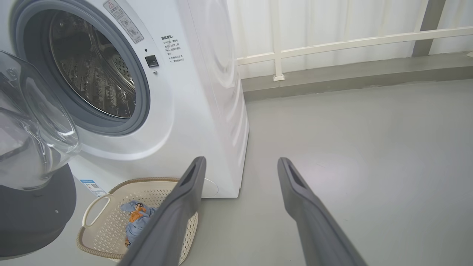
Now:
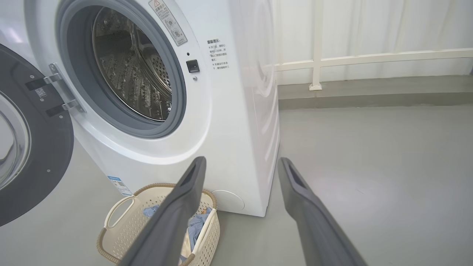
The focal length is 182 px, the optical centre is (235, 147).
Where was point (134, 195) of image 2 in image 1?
[109, 194]
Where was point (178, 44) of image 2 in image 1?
[135, 41]
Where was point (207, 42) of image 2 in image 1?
[162, 38]
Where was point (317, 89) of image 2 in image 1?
[280, 79]
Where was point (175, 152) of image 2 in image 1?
[146, 146]
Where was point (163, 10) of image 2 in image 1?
[118, 11]
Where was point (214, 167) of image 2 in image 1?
[184, 156]
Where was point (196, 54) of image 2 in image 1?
[153, 49]
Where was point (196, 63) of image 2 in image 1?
[154, 58]
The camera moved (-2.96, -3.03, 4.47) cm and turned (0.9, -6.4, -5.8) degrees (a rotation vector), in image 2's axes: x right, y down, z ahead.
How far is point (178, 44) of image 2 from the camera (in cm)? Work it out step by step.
Same point in image 1: (135, 41)
Lens distortion: small
With the camera's turn undone = (135, 41) rotated by (-0.9, 6.4, 5.8) degrees = (171, 42)
Parallax in x = 171 − 178 = -7 px, too small to triangulate
Depth ≈ 32.4 cm
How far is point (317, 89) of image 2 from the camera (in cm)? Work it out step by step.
Same point in image 1: (280, 79)
Lens distortion: small
With the camera's turn undone = (280, 79) rotated by (-0.9, 6.4, 5.8) degrees = (309, 86)
Parallax in x = 309 − 317 = -8 px, too small to triangulate
Depth ≈ 112.9 cm
